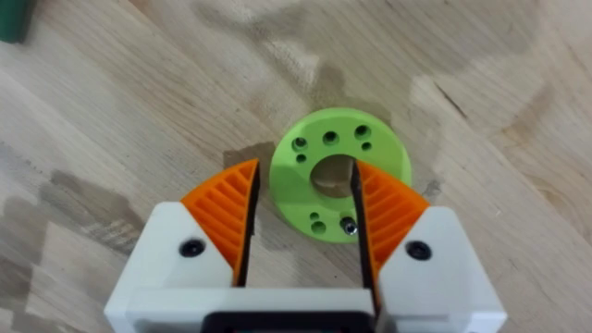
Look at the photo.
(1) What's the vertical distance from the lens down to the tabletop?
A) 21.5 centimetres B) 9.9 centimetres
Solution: A) 21.5 centimetres
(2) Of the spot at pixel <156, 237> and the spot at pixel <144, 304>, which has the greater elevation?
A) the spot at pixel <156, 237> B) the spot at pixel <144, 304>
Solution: B) the spot at pixel <144, 304>
